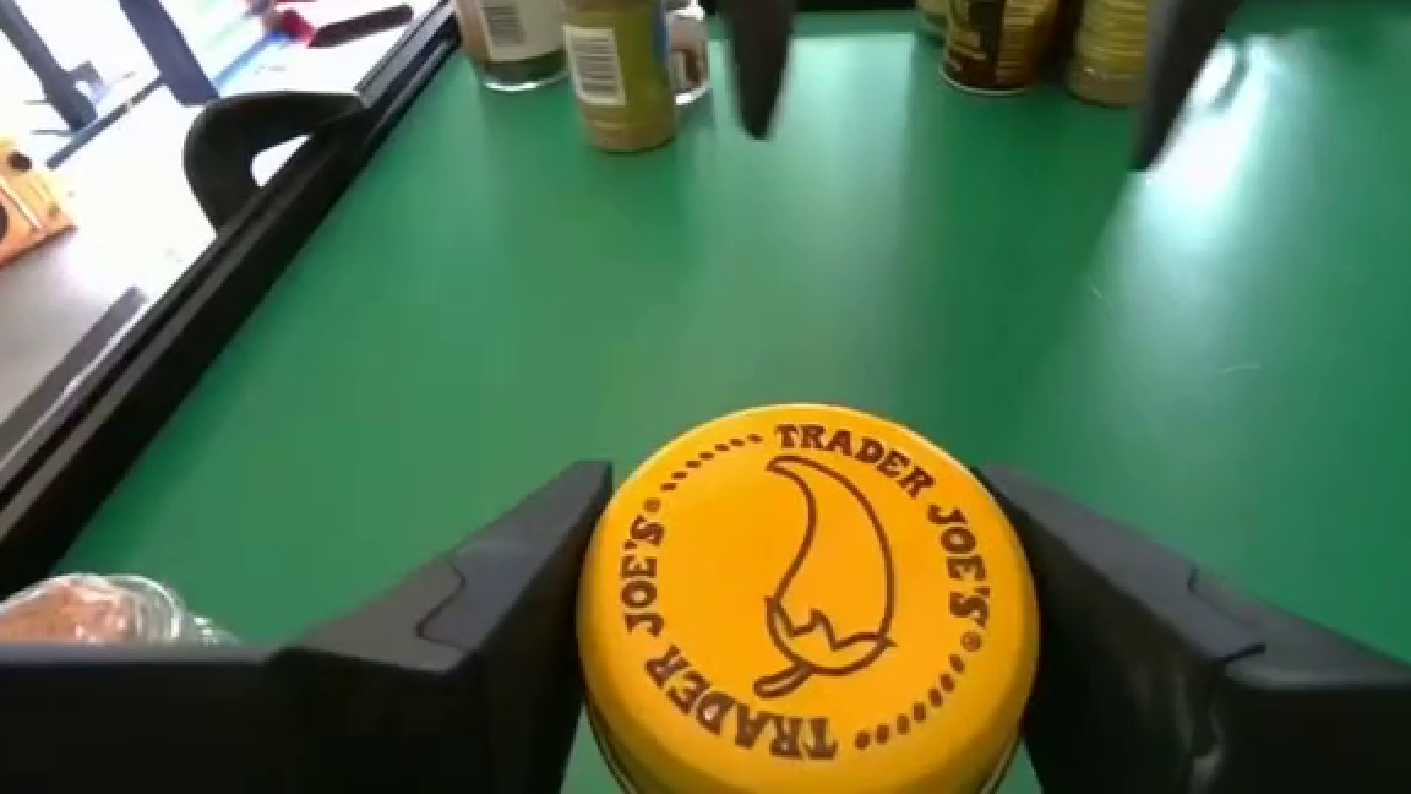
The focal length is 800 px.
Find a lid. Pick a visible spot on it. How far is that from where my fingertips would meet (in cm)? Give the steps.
Where the fingertips would meet: at (796, 499), depth ≈ 11.0 cm
Lid: at (807, 586), depth ≈ 7.7 cm
Ahead = object depth - fingertip depth = 7.7 - 11.0 = -3.3 cm
Right of the fingertips ≈ -0.2 cm
Down from the fingertips ≈ 0.3 cm
Total distance = √(ahead² + right² + down²) = √((-3.3)² + (-0.2)² + 0.3²) = 3.3 cm
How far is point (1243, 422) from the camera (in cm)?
22.7
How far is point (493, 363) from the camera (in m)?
0.27
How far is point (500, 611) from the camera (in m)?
0.06
